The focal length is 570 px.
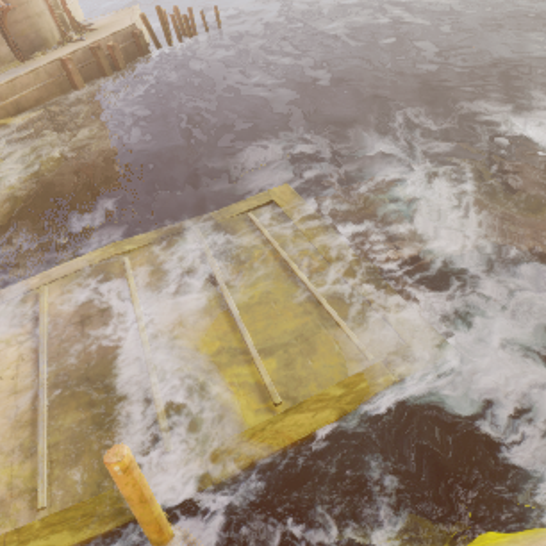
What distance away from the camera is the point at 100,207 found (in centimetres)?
1728

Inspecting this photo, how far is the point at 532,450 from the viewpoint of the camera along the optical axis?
24.5 feet

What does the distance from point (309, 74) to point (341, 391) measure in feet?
58.1

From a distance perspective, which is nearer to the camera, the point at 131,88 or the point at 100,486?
the point at 100,486

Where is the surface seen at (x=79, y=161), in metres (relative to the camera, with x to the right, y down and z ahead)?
(-6.43, -3.82, 19.79)

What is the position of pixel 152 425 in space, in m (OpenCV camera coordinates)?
(-1.69, 2.17, 8.53)

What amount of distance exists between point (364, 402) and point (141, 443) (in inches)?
125

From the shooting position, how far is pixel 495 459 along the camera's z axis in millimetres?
7521

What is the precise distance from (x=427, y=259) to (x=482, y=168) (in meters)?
4.06

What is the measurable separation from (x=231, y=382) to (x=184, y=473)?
1.57m

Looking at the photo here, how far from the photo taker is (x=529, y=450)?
7.47 m

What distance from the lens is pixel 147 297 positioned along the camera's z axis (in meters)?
11.3

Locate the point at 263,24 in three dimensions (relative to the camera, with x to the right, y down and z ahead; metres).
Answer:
(-0.45, -14.43, 32.48)

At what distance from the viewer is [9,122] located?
2416 centimetres

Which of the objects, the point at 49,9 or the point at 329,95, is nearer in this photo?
the point at 329,95

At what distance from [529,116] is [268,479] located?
12260mm

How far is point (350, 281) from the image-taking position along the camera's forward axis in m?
10.2

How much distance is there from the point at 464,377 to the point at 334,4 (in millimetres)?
29001

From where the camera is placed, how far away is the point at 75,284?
12.3m

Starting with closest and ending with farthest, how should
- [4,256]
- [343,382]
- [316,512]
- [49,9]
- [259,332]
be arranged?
1. [316,512]
2. [343,382]
3. [259,332]
4. [4,256]
5. [49,9]

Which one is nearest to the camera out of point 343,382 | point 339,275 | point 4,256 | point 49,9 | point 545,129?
point 343,382

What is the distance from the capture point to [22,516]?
25.5 ft

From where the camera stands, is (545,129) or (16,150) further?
(16,150)
